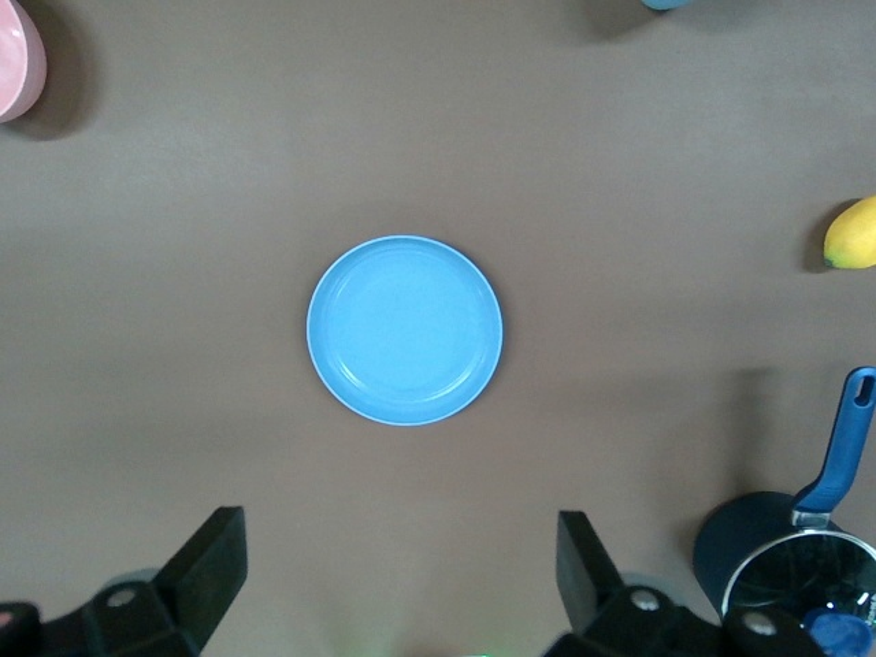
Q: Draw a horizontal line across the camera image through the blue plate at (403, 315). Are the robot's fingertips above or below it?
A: below
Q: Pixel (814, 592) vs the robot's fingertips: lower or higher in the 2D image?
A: lower
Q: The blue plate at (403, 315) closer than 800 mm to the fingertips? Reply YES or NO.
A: YES
